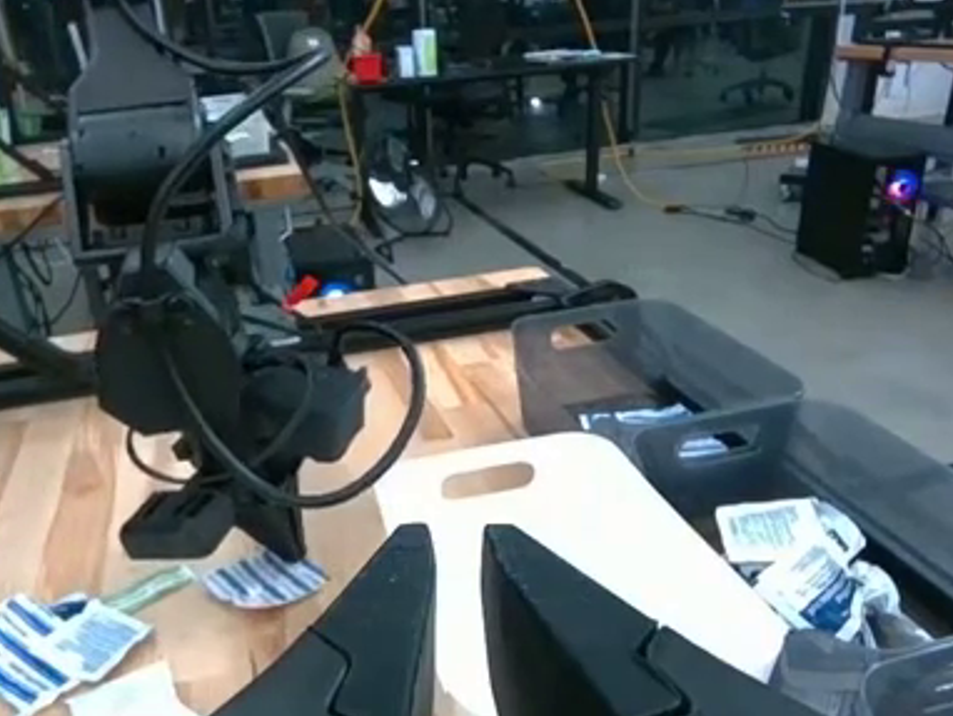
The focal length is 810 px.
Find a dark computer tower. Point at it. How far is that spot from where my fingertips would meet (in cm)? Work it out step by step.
Where the fingertips would meet: at (477, 571), depth ≈ 10.9 cm
Dark computer tower: at (864, 180), depth ≈ 292.9 cm
Ahead = object depth − fingertip depth = 292.9 − 10.9 = 282.0 cm
Right of the fingertips ≈ 169.0 cm
Down from the fingertips ≈ -94.0 cm
Distance = √(ahead² + right² + down²) = √(282.0² + 169.0² + (-94.0)²) = 341.9 cm
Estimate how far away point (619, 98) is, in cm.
433.5
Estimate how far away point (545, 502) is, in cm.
45.8
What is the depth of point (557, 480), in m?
0.47
